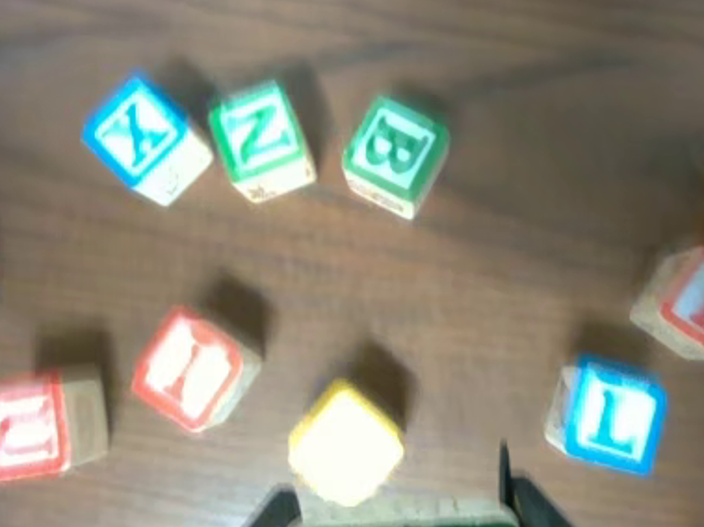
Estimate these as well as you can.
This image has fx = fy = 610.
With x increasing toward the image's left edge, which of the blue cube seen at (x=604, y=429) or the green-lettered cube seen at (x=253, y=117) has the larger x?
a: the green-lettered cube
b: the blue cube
a
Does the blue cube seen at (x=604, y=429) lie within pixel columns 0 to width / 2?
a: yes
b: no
b
